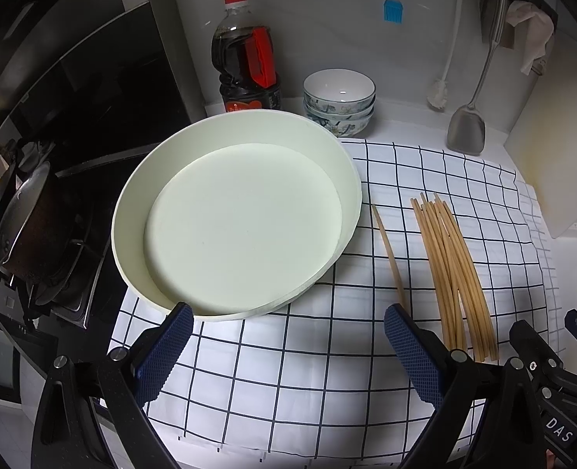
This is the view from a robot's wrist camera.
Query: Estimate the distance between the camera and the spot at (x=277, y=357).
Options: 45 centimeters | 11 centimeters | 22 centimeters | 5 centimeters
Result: 22 centimeters
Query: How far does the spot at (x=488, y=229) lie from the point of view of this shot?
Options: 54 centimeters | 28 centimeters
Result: 28 centimeters
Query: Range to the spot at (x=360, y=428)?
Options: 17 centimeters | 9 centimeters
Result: 17 centimeters
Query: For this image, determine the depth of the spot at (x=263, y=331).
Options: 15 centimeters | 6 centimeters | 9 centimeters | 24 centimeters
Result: 24 centimeters
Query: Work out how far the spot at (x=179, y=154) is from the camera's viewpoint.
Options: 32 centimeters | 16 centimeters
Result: 32 centimeters
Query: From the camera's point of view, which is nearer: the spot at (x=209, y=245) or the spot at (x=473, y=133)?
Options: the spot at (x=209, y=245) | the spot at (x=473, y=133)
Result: the spot at (x=209, y=245)
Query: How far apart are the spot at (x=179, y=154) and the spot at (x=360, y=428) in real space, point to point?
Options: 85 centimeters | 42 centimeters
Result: 42 centimeters
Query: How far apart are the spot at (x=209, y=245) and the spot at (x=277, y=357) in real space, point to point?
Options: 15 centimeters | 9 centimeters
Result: 15 centimeters
